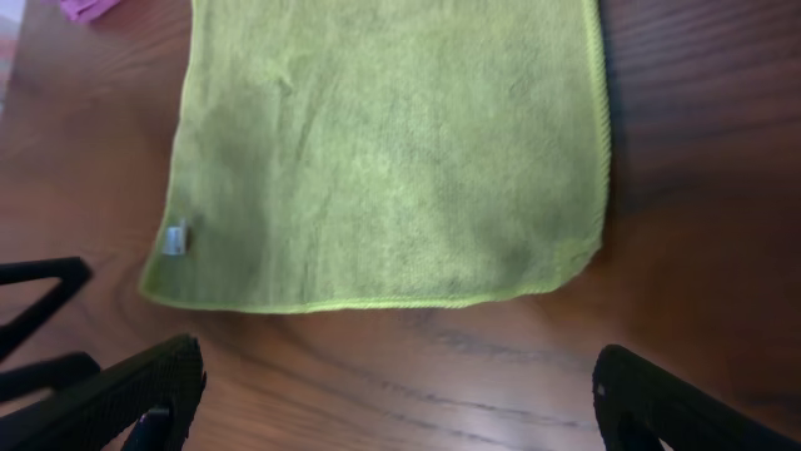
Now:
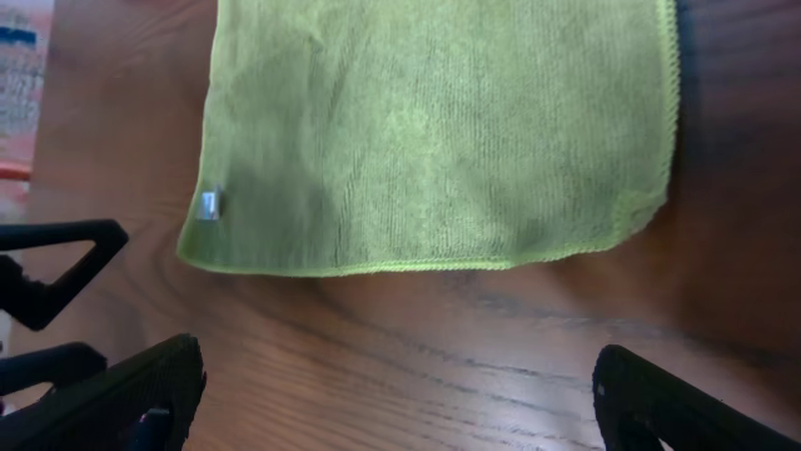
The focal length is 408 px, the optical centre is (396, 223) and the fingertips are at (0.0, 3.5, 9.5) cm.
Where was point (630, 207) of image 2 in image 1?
[569, 252]
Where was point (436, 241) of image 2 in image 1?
[398, 279]
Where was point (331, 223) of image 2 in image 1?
[297, 261]
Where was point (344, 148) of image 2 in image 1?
[311, 188]
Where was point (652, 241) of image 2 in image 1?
[591, 283]
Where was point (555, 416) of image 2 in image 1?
[511, 449]
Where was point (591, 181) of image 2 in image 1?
[538, 226]
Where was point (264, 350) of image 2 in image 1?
[227, 388]
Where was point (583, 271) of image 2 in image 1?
[530, 310]
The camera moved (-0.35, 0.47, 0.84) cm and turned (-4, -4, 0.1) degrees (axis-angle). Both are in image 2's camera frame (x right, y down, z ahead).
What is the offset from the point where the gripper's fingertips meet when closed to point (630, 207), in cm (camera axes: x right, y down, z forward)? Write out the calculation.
Same point in image 1: (569, 252)
Lens distortion: small
Without the rotation = (569, 252) rotated by (4, 4, -0.1) degrees = (603, 224)
Shift in x = 603 - 630 = -27 px
Pixels from centre = 603 - 396 = 207 px
Depth = (focal length * move right - pixels from centre * move ahead) / shift = (408 * (-0.35) - 207 * 0.84) / (-27) = (-142.8 - 173.88) / (-27) = -316.68 / (-27) = 11.7 cm
Right of the camera = (x - centre x) * depth / focal length = (630 - 396) * 11.7 / 408 = 6.7 cm
Down from the camera = (y - centre y) * depth / focal length = (207 - 223) * 11.7 / 408 = -0.5 cm
From the fingertips = (right, down, depth) - fingertips = (6.7, -0.5, 11.7) - (0.0, 3.5, 9.5) = (6.7, -4.0, 2.2) cm
Would closing now pinch that exact spot? no
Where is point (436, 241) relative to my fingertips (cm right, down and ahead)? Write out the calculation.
Same point in image 1: (398, 279)
Lens distortion: small
Without the rotation = (398, 279) rotated by (4, 4, -0.1) degrees = (427, 250)
Shift in x = 427 - 436 = -9 px, too small to triangulate
Depth by eye ~ 17.3 cm
Right of the camera = (x - centre x) * depth / focal length = (436 - 396) * 17.3 / 408 = 1.7 cm
Down from the camera = (y - centre y) * depth / focal length = (241 - 223) * 17.3 / 408 = 0.8 cm
From the fingertips = (right, down, depth) - fingertips = (1.7, 0.8, 17.3) - (0.0, 3.5, 9.5) = (1.7, -2.7, 7.8) cm
Would closing now pinch that exact spot? no
